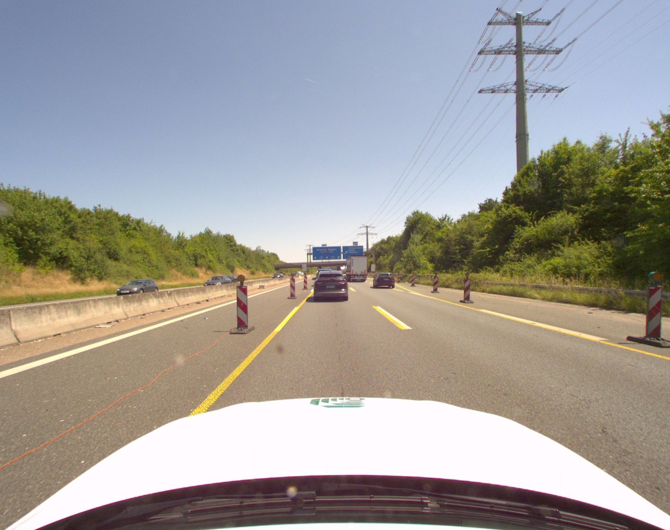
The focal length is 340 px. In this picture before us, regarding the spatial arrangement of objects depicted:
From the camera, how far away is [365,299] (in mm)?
18473

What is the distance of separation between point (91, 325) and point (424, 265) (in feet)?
136

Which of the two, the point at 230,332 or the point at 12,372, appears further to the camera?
the point at 230,332

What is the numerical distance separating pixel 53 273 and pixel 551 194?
50575 mm

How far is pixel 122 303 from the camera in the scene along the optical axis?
1146cm

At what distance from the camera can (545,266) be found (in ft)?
75.0

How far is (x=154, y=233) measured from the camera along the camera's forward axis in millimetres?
63671

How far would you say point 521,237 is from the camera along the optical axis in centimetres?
2899

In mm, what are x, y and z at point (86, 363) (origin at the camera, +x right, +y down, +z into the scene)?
(-4232, 1658, 5694)

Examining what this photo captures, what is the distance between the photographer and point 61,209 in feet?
134

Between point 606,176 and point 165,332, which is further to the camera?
point 606,176

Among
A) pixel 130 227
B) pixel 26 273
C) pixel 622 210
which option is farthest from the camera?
pixel 130 227

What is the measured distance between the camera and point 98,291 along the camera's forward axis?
35714 millimetres

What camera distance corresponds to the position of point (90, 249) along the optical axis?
42.6m

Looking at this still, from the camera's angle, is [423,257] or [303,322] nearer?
[303,322]

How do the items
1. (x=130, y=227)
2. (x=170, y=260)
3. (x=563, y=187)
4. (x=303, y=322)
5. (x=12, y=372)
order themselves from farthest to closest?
(x=130, y=227) > (x=170, y=260) > (x=563, y=187) > (x=303, y=322) > (x=12, y=372)

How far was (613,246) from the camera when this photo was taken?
20987mm

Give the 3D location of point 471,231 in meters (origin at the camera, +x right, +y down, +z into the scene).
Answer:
(15.81, -3.81, 39.15)

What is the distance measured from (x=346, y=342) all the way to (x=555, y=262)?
65.7 ft

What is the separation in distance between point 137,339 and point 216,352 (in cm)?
269

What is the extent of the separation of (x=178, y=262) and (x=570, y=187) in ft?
214

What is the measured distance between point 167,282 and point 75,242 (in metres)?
15.7

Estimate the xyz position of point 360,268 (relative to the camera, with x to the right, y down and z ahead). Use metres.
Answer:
(3.82, 0.58, 49.94)
